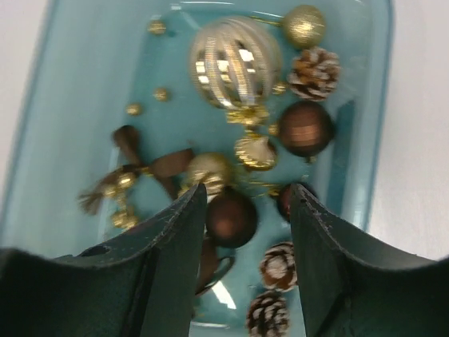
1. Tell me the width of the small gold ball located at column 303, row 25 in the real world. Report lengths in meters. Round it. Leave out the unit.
0.04
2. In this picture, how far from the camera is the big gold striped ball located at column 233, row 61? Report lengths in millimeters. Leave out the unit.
243
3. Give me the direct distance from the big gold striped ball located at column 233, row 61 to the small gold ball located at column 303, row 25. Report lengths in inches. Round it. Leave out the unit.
3
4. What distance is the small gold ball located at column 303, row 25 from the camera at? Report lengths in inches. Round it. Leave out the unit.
11
